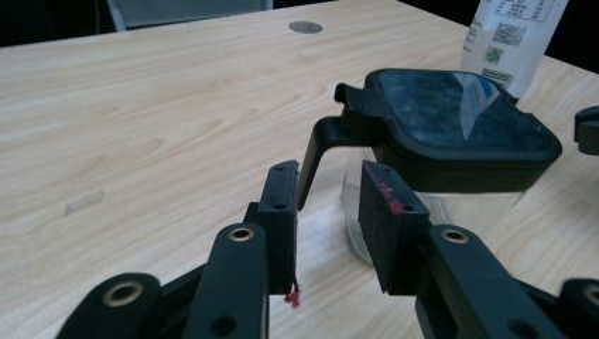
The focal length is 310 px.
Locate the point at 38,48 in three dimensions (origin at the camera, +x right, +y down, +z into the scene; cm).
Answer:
(-28.5, -13.2, 33.2)

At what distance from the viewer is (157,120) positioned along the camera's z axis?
0.843ft

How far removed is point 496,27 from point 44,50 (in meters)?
0.450

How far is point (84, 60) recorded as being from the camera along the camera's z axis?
0.323 metres

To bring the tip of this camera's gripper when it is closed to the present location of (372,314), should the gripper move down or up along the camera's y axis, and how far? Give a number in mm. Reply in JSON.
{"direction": "down", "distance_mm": 66}

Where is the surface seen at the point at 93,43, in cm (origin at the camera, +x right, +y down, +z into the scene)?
(-23.9, -14.7, 35.3)

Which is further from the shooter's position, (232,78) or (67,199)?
(232,78)

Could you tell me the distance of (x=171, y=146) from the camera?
0.236 metres

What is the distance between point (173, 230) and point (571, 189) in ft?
0.948

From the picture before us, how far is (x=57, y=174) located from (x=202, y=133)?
10.1cm

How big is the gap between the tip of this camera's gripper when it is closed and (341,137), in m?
0.023

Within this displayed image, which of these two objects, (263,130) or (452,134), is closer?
(452,134)

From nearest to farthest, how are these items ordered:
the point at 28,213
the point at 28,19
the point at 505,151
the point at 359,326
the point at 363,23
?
the point at 505,151 → the point at 359,326 → the point at 28,213 → the point at 363,23 → the point at 28,19

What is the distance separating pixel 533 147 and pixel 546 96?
0.293m

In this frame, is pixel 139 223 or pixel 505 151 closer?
pixel 505 151

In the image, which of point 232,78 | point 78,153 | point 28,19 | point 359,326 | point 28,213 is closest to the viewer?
point 359,326

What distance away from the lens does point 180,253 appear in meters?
0.172

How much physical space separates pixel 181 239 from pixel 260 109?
0.144m

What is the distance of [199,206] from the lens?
7.73 inches

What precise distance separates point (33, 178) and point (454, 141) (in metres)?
0.253

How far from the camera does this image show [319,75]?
0.337 m

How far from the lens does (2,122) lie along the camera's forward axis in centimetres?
24.1

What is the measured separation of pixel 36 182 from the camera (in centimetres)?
20.0

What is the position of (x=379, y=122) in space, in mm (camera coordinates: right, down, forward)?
(31, -18, 118)

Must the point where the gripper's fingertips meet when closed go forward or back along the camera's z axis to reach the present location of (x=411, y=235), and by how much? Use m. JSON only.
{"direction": "back", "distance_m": 0.042}

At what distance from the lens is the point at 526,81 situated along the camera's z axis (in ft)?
0.859

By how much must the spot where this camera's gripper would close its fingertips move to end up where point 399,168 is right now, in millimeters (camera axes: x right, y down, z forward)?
(27, -8, 1)
